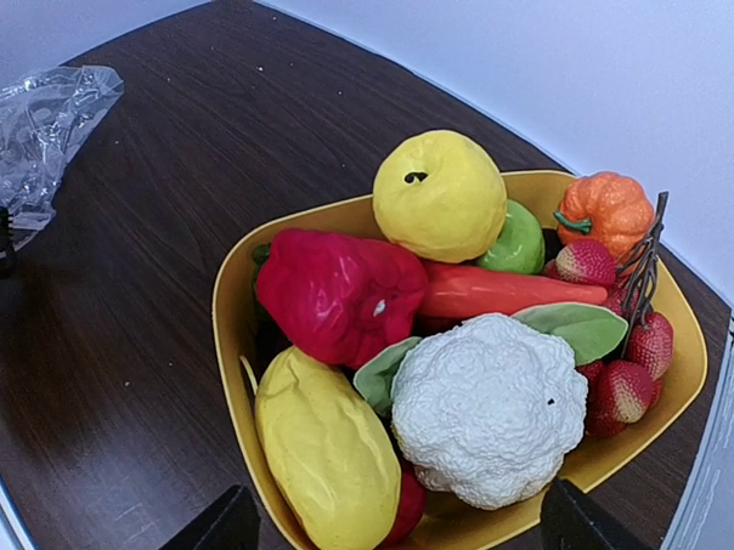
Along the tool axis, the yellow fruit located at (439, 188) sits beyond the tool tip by 14 centimetres.
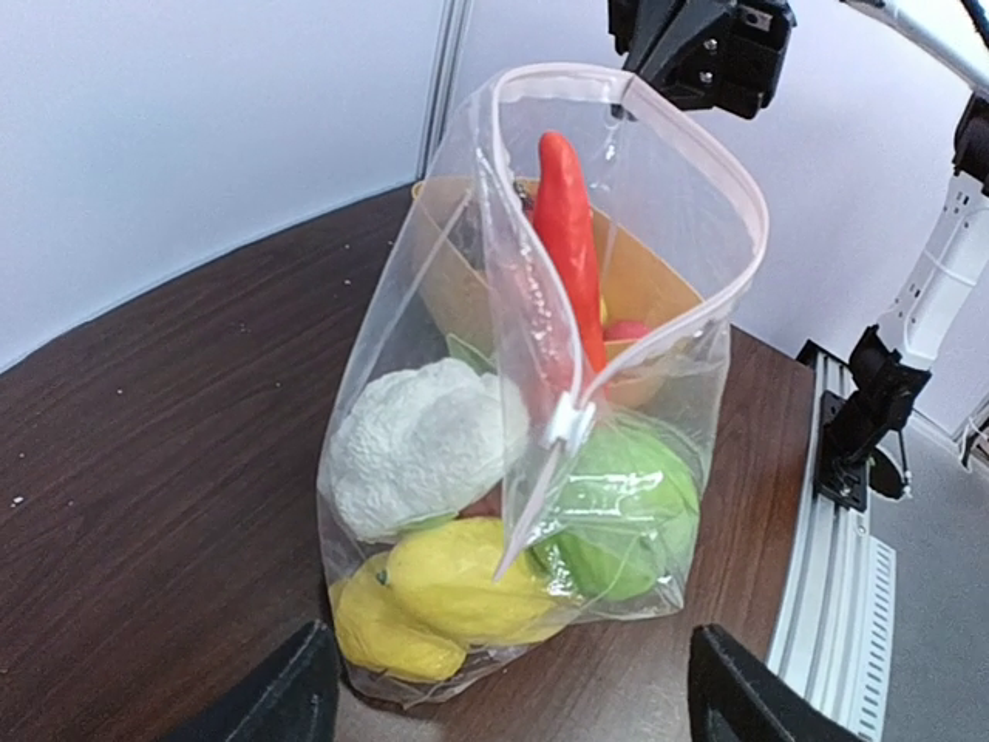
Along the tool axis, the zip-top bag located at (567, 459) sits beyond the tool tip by 6 centimetres.
